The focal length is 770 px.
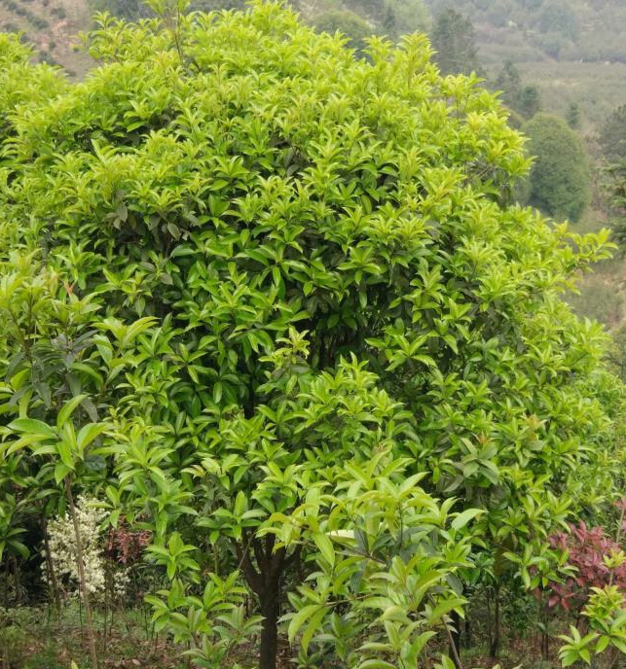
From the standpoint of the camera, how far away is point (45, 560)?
818 centimetres

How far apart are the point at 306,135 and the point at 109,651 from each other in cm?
462

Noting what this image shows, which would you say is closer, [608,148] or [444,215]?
[444,215]

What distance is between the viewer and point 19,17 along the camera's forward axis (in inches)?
2675

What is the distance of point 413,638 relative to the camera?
105 inches

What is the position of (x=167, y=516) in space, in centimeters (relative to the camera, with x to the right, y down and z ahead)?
(-62, 79, 329)

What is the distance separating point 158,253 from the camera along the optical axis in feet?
13.5

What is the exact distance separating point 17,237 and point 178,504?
1977 mm

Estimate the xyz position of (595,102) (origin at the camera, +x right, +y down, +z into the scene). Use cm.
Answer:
(2686, -2207, 7317)

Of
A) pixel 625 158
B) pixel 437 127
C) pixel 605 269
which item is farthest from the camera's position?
pixel 605 269

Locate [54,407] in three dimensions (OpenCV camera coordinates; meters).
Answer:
(-1.22, 0.35, 3.61)

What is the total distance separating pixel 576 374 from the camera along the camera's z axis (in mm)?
4898

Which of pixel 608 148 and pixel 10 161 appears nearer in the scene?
pixel 10 161

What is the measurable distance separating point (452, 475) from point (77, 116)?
120 inches

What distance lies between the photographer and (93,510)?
6.34 m

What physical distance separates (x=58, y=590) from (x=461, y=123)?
6.06 metres

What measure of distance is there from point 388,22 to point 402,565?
70.1 m

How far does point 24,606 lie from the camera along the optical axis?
8.44 metres

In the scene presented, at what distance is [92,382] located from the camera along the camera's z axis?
358 cm

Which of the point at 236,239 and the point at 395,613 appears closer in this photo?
the point at 395,613

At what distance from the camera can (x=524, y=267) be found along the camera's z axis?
4390 millimetres

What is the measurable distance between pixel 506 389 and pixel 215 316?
1730mm

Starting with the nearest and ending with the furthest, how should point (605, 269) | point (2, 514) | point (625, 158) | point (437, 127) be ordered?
point (2, 514)
point (437, 127)
point (625, 158)
point (605, 269)
